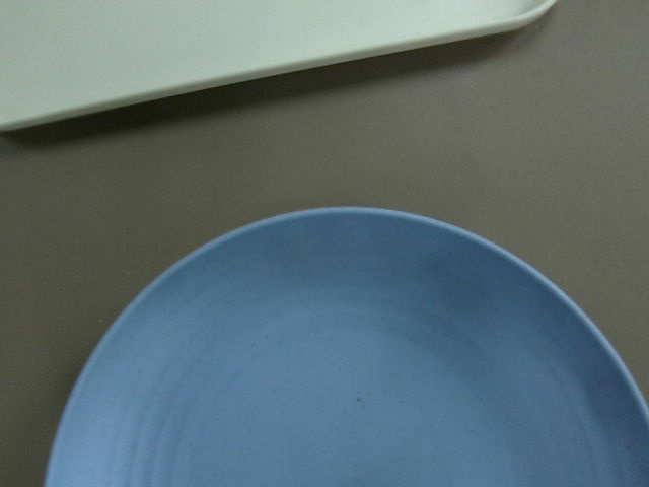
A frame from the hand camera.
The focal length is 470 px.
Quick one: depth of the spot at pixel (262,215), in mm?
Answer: 213 mm
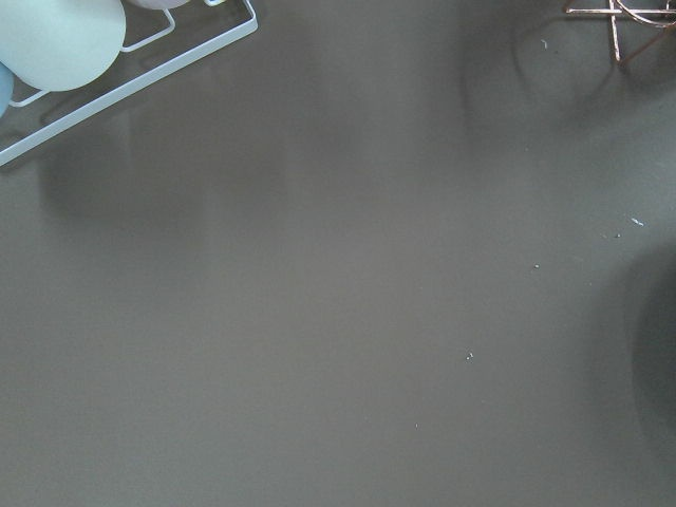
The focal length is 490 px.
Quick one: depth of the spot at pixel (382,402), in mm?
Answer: 356 mm
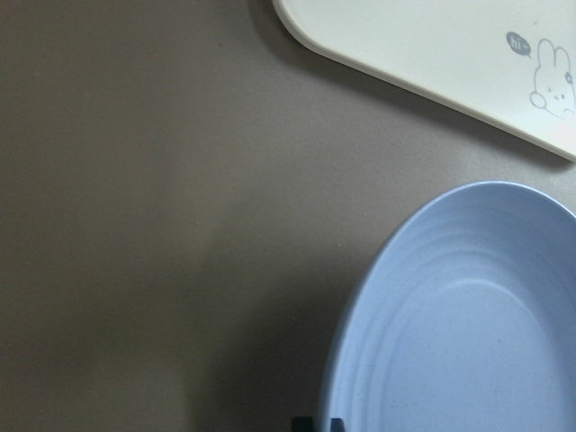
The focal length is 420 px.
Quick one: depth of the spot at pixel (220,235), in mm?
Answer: 191 mm
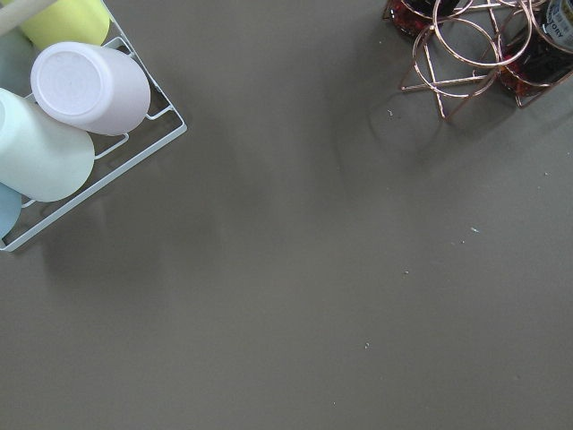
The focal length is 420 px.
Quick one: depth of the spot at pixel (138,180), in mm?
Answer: 440 mm
